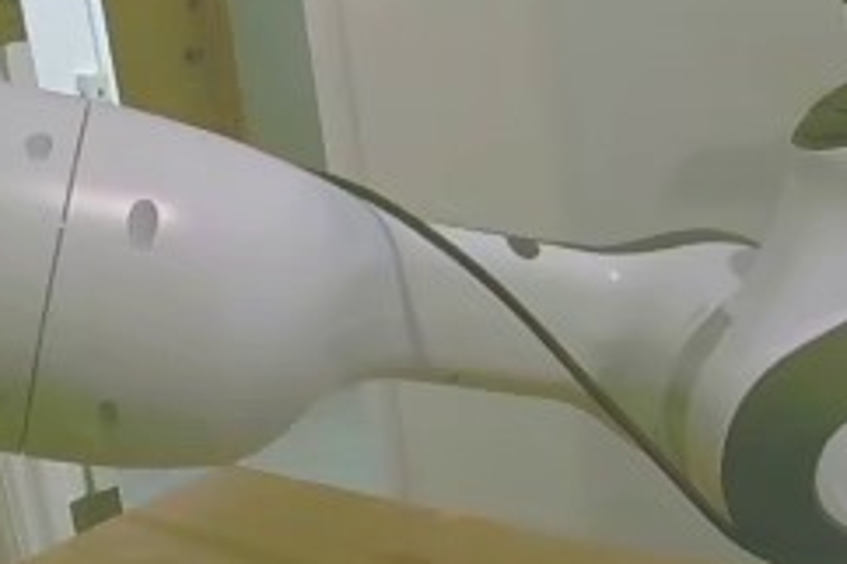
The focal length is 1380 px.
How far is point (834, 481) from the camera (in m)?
0.43
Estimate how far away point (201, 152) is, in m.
0.39
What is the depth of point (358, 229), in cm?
45.9
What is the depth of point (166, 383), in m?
0.38
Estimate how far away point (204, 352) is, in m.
0.38
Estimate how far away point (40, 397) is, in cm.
37.2
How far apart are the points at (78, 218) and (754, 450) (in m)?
0.22
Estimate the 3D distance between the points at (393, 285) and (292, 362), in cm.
10.2
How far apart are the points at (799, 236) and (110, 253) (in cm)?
22.4
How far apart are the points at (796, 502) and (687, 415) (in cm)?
4.9
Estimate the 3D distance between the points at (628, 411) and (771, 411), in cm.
9.3
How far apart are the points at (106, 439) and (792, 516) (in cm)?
21.4
